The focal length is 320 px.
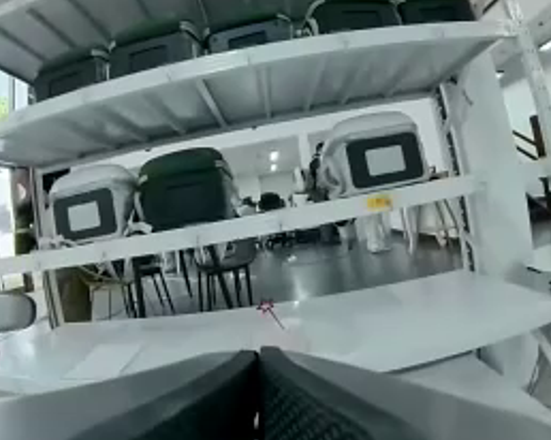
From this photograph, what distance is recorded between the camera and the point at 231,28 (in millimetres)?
904

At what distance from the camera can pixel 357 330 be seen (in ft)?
3.210

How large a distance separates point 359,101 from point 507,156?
709mm

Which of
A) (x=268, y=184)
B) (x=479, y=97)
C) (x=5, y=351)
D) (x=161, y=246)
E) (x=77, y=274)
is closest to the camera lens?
(x=161, y=246)

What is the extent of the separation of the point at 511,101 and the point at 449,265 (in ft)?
12.004

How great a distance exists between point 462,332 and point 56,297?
1708 millimetres

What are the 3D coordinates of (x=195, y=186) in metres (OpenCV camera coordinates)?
(-0.249, -0.101, 0.978)

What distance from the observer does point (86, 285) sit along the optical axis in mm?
2070

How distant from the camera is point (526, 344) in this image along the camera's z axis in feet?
4.124

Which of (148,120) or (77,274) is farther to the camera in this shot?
(77,274)

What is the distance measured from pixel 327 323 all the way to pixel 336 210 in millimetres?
473

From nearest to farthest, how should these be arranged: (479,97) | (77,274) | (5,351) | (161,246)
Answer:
(161,246), (5,351), (479,97), (77,274)

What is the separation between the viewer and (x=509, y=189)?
125.1 centimetres

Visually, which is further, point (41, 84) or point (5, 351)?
point (5, 351)

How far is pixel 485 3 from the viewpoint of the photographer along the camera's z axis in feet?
11.212

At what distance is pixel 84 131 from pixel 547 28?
5.330m

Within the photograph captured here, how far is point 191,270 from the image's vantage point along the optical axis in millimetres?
3291

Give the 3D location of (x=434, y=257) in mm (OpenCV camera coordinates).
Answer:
(1785, 438, 3435)

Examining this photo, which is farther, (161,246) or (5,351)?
(5,351)

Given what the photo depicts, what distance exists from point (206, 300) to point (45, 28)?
2168 mm

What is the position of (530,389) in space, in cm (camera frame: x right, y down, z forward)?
(116.6, 79.9, 118.8)

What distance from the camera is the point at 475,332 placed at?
0.802 meters

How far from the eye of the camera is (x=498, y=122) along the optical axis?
4.025 ft
